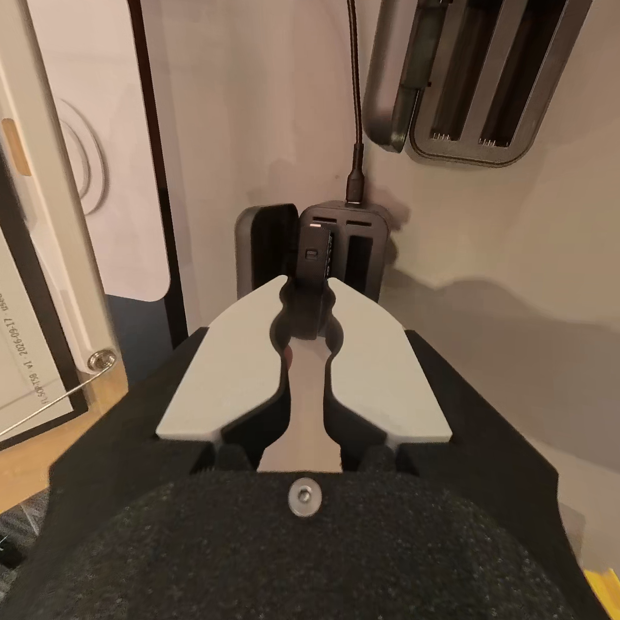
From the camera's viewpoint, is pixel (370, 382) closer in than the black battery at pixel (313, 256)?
yes
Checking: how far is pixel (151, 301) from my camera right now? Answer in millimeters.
It's roughly 258 mm from the lens.
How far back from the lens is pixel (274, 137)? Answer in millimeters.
Close to 179 mm.
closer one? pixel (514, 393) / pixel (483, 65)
I'd say pixel (483, 65).
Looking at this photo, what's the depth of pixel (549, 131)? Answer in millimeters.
Its depth is about 144 mm.
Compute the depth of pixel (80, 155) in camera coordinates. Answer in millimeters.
Estimated at 207 mm.
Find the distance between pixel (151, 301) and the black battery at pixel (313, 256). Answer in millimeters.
They're about 193 mm apart.
